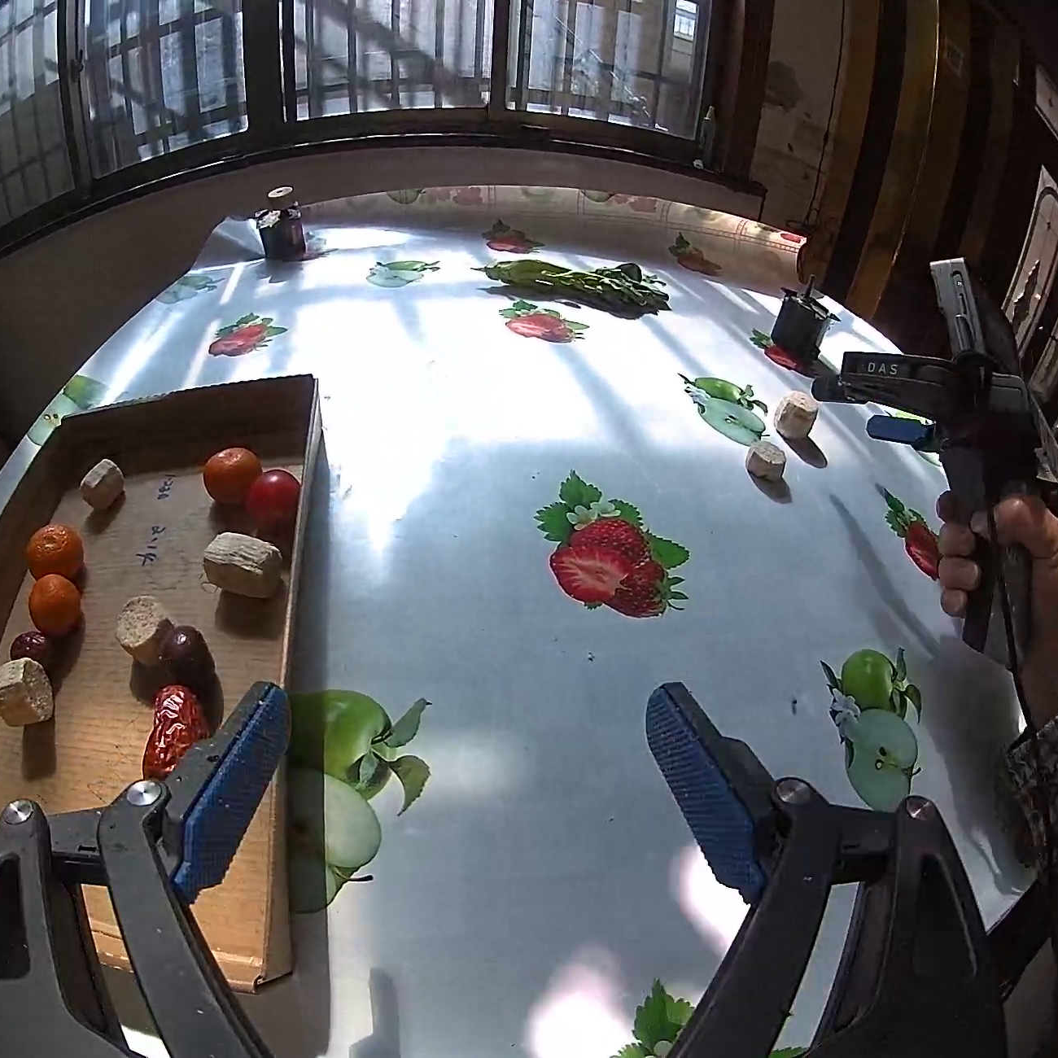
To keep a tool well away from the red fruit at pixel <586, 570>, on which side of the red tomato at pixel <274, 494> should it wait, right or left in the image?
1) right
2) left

2

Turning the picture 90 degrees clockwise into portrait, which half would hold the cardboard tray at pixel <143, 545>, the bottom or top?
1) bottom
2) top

2

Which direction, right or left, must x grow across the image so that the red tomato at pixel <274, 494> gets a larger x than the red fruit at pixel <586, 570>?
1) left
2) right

1

